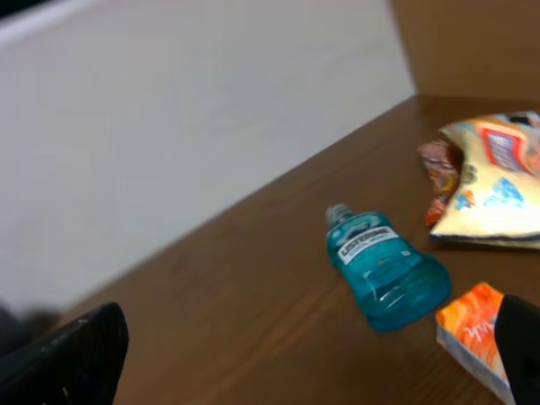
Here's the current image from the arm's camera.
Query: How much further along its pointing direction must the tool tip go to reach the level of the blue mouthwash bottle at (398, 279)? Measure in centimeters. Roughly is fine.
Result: 17 cm.
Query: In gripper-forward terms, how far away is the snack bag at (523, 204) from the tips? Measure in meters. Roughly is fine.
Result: 0.19 m.
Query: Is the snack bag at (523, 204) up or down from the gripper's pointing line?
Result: Down.
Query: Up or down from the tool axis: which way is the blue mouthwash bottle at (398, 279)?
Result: Down.
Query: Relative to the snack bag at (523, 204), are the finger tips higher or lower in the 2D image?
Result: Lower.
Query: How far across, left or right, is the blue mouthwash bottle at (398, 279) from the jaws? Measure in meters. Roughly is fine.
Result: Right: 0.08 m.
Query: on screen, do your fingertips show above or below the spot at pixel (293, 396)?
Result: Above.
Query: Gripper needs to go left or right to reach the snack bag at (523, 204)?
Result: Right.
